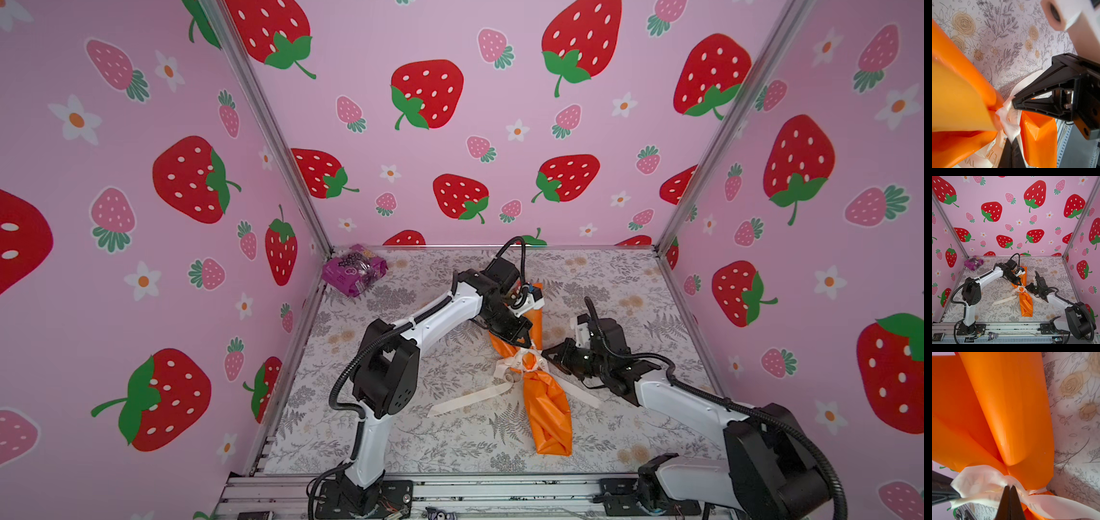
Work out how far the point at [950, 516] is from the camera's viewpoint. approx. 63.7cm
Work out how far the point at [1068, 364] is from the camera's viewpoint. approx. 13.8cm
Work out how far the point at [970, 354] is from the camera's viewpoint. approx. 8.3cm
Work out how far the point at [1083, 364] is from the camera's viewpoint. approx. 12.6cm
